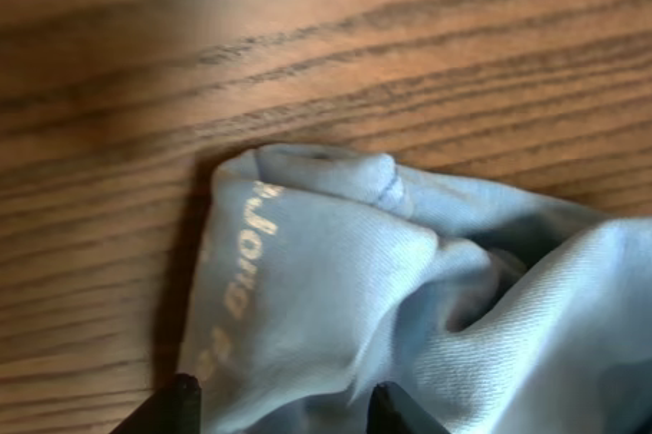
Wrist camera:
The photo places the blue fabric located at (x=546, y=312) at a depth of 5.3 inches.
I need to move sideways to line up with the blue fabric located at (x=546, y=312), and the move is 3.0 inches right.
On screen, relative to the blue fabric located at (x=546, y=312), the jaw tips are lower.
